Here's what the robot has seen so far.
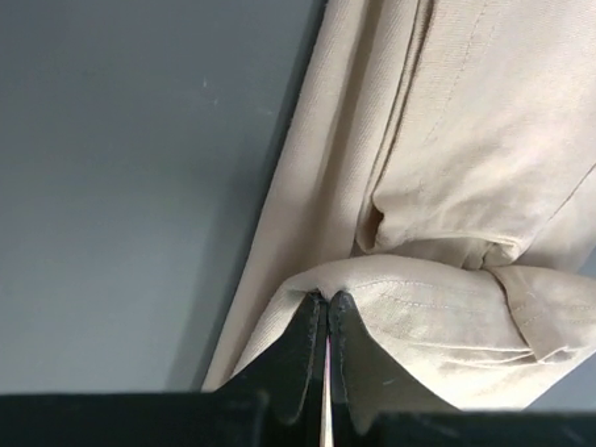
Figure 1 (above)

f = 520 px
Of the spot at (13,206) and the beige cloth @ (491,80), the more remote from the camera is the beige cloth @ (491,80).
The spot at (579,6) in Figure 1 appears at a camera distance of 16 centimeters.
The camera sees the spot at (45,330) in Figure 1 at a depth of 15 centimeters.
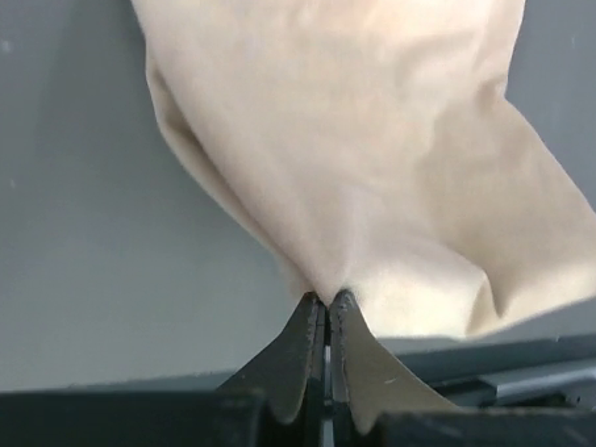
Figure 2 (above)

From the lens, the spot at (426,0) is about 28 centimeters away.
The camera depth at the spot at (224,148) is 20 centimeters.
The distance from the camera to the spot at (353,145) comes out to 27 centimeters.
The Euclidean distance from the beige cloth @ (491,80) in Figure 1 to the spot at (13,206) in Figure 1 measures 14 centimeters.
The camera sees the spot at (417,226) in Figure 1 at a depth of 19 centimeters.
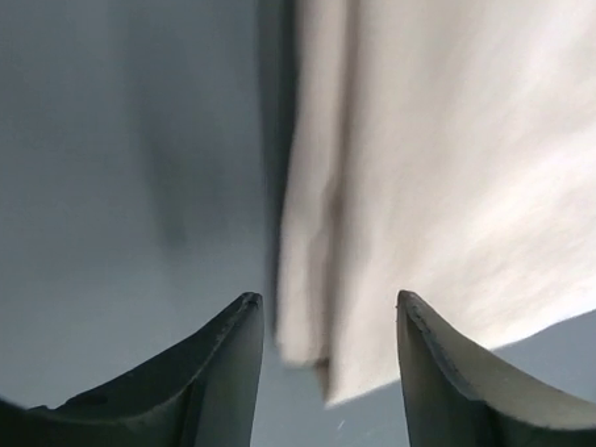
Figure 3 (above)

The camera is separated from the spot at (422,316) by 12 centimeters.
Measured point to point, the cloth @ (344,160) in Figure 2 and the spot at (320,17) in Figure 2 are 7 centimeters apart.
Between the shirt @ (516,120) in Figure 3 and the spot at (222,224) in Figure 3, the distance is 10 centimeters.
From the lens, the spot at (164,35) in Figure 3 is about 14 centimeters away.
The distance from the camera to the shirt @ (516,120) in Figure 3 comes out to 17 centimeters.
